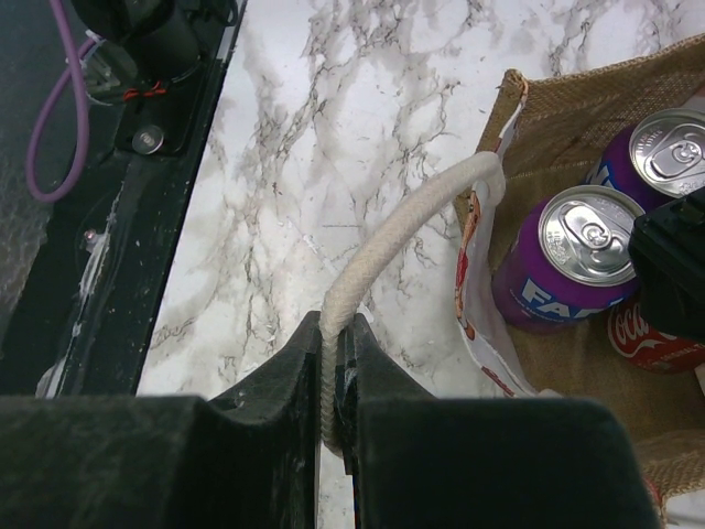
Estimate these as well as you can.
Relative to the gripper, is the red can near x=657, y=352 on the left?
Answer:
No
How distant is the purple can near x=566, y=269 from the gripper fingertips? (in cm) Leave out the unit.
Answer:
12.7
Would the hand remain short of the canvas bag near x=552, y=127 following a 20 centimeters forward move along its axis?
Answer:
No
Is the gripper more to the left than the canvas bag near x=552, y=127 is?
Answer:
Yes
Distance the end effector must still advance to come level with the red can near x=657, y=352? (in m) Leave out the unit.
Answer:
0.035
